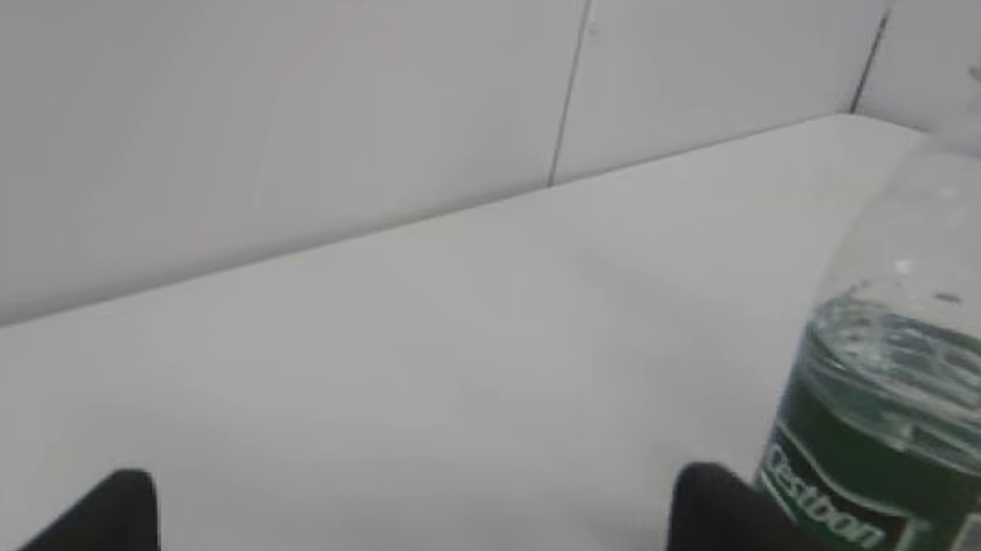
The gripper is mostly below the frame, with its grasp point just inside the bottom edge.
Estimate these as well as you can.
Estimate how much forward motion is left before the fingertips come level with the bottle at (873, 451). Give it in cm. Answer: The bottle at (873, 451): 7.3 cm.
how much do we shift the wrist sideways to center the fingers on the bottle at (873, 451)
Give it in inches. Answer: Something like 4.0 in right.
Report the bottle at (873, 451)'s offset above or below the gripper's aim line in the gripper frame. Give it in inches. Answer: It's 1.3 in down.
